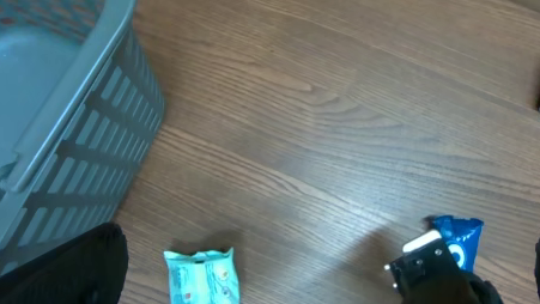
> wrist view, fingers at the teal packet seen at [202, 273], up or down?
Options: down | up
down
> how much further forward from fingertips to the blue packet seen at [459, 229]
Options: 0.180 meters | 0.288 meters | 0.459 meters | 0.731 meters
0.288 meters
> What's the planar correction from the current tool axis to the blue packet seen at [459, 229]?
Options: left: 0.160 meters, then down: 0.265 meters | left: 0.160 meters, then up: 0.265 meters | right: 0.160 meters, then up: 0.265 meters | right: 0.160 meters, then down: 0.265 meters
right: 0.160 meters, then down: 0.265 meters
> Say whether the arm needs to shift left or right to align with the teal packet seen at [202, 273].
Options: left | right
left
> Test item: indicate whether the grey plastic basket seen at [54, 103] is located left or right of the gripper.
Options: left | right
left
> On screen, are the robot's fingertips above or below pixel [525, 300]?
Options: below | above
above
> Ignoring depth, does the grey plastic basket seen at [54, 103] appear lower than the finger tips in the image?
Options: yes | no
no
